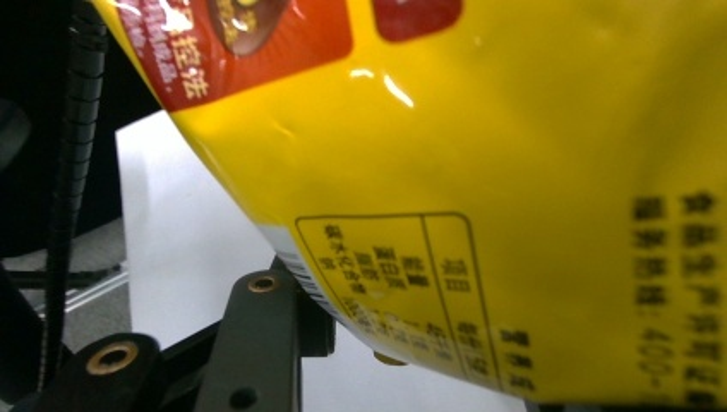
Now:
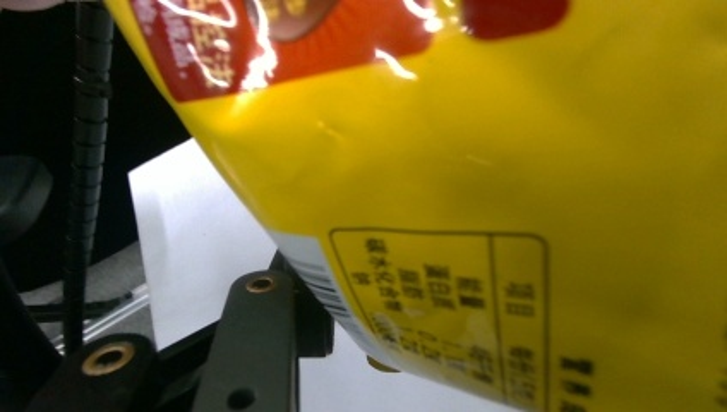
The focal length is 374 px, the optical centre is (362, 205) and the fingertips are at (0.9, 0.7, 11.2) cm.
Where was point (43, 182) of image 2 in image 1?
[20, 127]
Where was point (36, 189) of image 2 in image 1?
[13, 131]
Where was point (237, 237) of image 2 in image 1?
[222, 201]
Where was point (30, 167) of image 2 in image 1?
[8, 109]
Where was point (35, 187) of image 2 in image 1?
[12, 128]
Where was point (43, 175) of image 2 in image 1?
[21, 121]
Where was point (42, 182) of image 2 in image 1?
[18, 126]
